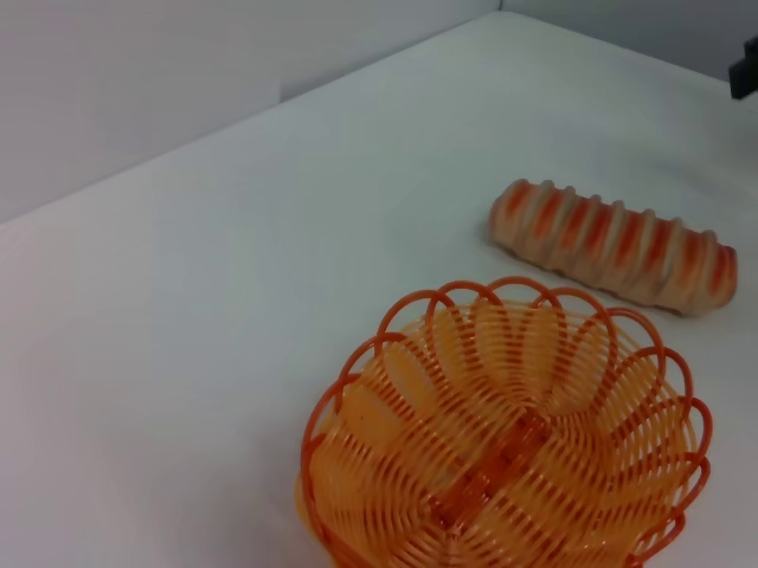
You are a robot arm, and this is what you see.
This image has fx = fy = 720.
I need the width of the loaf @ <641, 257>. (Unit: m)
I'd say 0.049 metres.
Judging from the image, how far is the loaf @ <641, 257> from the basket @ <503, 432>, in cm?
Just about 14.5 centimetres.
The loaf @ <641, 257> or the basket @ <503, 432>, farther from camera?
The loaf, by depth.
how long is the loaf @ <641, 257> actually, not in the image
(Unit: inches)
It's 5.4 inches long.
